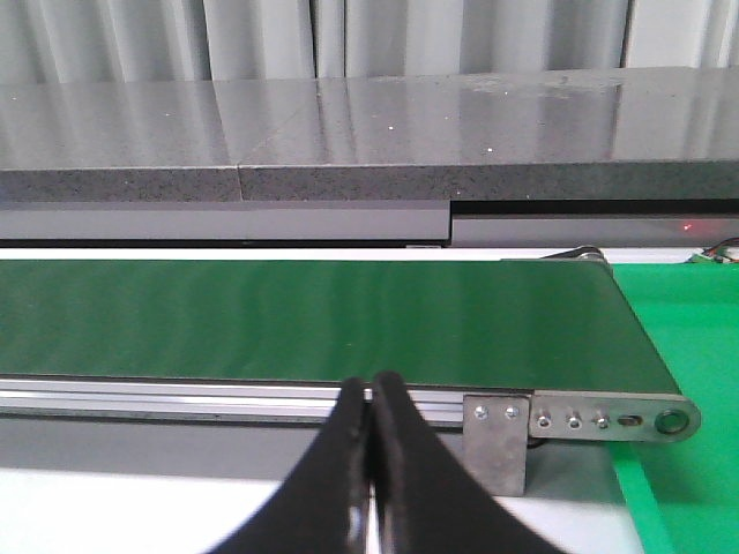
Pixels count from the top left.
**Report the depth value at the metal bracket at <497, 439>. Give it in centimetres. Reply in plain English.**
The distance from the camera to the metal bracket at <497, 439> is 29.8 centimetres.

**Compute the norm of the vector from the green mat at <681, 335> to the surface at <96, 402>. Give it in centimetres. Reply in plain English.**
The Euclidean distance from the green mat at <681, 335> to the surface at <96, 402> measures 40.9 centimetres.

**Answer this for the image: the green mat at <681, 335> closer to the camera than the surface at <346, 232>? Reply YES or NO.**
YES

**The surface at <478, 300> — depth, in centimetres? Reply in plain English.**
The depth of the surface at <478, 300> is 37.1 centimetres.

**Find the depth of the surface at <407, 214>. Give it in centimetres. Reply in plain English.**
In this image, the depth of the surface at <407, 214> is roughly 59.2 centimetres.

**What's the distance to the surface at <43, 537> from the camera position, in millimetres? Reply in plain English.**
The surface at <43, 537> appears at a camera distance of 309 millimetres.

